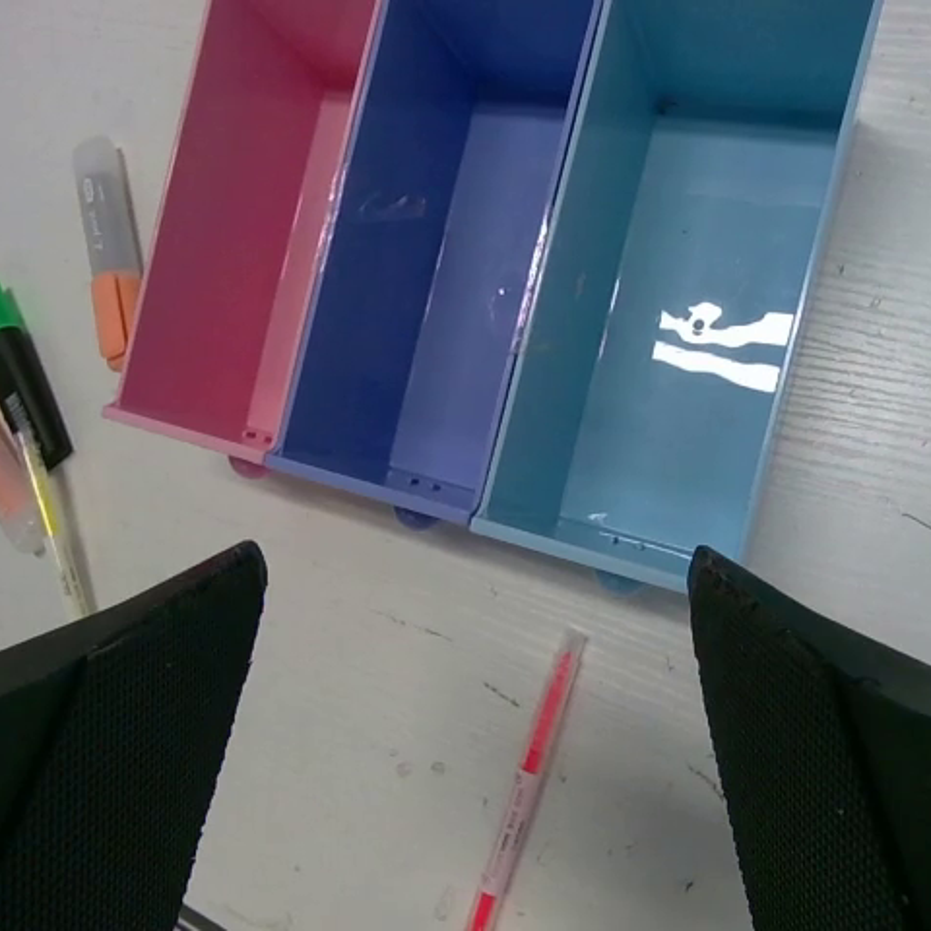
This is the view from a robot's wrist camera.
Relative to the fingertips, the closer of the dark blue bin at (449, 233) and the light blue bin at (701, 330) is the light blue bin.
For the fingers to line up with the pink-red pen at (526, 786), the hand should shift fourteen millimetres right.
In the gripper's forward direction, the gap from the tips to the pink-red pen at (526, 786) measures eight millimetres.
